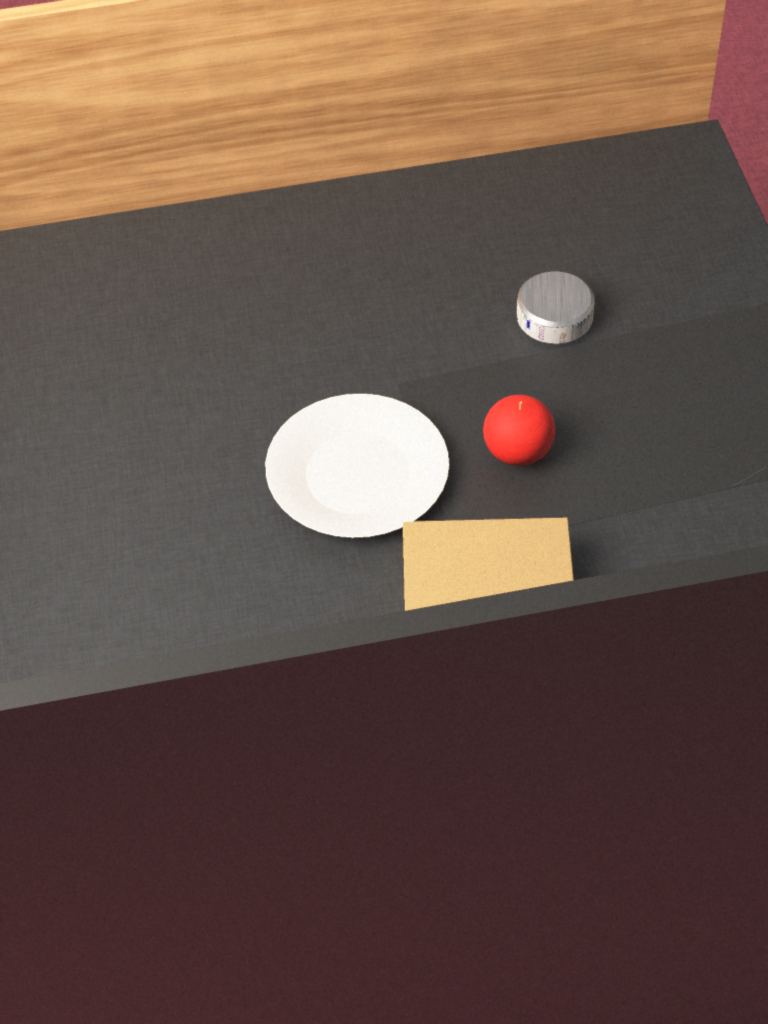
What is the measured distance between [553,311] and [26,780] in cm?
96.3

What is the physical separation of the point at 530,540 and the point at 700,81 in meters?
0.77

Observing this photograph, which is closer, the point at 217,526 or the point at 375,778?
the point at 375,778

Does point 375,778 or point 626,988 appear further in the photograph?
point 626,988

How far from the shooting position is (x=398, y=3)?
2.05 m

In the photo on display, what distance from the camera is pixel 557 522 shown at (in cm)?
178.1

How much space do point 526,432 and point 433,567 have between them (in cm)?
18.8

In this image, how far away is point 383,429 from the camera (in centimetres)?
191.6

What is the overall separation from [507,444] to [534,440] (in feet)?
0.09

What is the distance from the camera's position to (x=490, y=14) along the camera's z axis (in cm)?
208.7

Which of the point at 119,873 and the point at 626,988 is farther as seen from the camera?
the point at 626,988

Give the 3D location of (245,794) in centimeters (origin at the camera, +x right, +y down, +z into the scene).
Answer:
(-9.9, 20.2, 128.6)

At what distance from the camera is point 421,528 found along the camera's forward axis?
1781 mm

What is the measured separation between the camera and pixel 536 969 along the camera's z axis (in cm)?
164.9

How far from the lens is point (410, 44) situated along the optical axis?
209.9 cm

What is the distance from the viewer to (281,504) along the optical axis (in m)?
1.84

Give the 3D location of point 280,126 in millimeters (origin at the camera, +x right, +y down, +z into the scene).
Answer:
(-124, -462, 2156)
